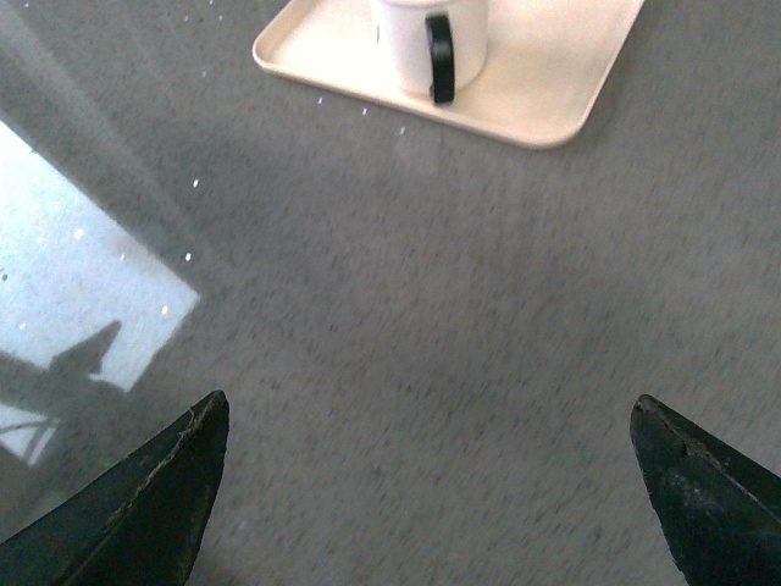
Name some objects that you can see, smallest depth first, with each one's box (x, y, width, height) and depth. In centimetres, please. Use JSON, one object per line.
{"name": "white mug", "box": [371, 0, 117, 104], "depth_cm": 32.6}
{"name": "beige tray", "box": [253, 0, 391, 148], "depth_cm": 40.2}

